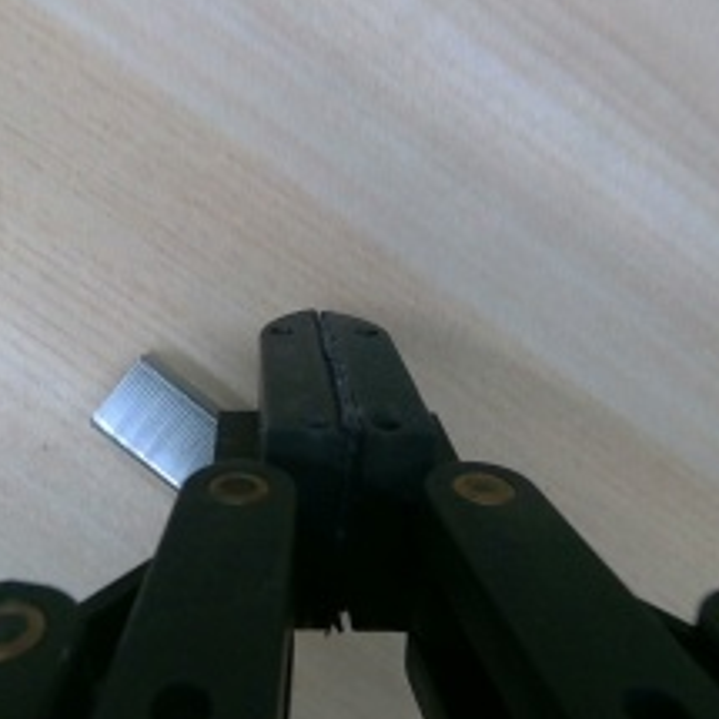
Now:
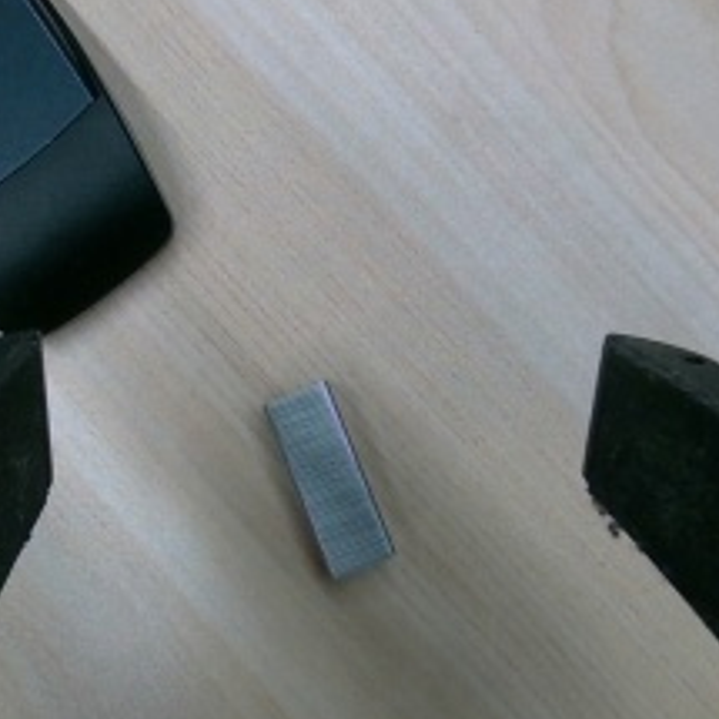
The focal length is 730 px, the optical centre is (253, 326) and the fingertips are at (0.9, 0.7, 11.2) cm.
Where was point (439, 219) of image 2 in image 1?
[273, 122]
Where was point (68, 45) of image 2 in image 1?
out of view
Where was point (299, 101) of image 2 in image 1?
[72, 16]
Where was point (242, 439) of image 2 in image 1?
[92, 444]
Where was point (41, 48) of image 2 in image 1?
out of view
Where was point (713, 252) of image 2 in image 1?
[610, 89]
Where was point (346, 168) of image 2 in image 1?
[145, 86]
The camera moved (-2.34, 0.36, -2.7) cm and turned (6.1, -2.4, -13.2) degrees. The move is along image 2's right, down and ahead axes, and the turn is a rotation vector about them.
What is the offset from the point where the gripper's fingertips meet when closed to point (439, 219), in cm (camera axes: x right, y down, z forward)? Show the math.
In image 1: (273, 122)
Lens distortion: small
Without the rotation = (273, 122) rotated by (-6.1, 2.4, 13.2) degrees = (339, 216)
Shift in x = 339 - 439 = -100 px
Pixels from centre = 339 - 253 = 86 px
Depth = (focal length × move right - pixels from centre × move ahead) / shift = (730 × (-2.34) - 86 × (-2.7)) / (-100) = (-1708.2 - (-232.2)) / (-100) = -1476 / (-100) = 14.8 cm
Right of the camera = (x - centre x) × depth / focal length = (439 - 253) × 14.8 / 730 = 3.8 cm
Down from the camera = (y - centre y) × depth / focal length = (219 - 326) × 14.8 / 730 = -2.2 cm
Offset = (right, down, depth) - fingertips = (3.8, -2.2, 14.8) - (0.9, 0.7, 11.2) = (2.9, -2.9, 3.6) cm
If I closed now, would that point be between the fingertips? no
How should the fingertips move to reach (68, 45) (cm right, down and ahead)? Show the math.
In image 1: out of view, so can't triangulate
Depth ≈ 13.8 cm
Right of the camera = (x - centre x) × depth / focal length = (68 - 253) × 13.8 / 730 = -3.5 cm
Down from the camera = (y - centre y) × depth / focal length = (45 - 326) × 13.8 / 730 = -5.3 cm
Offset = (right, down, depth) - fingertips = (-3.5, -5.3, 13.8) - (0.9, 0.7, 11.2) = (-4.4, -6.0, 2.6) cm
If I closed now, would that point be between the fingertips? no
